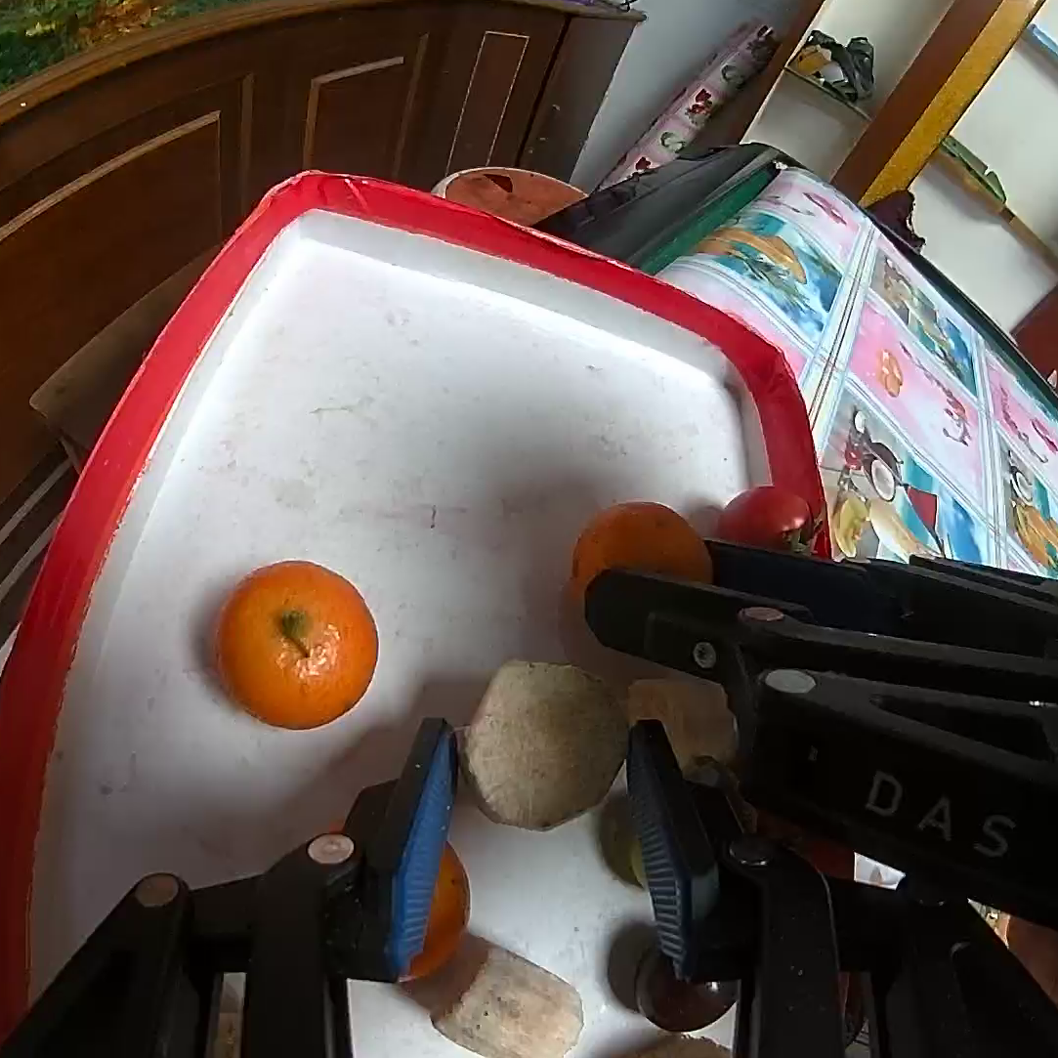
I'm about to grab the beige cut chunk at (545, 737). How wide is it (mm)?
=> 29 mm
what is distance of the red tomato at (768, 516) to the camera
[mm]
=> 168 mm
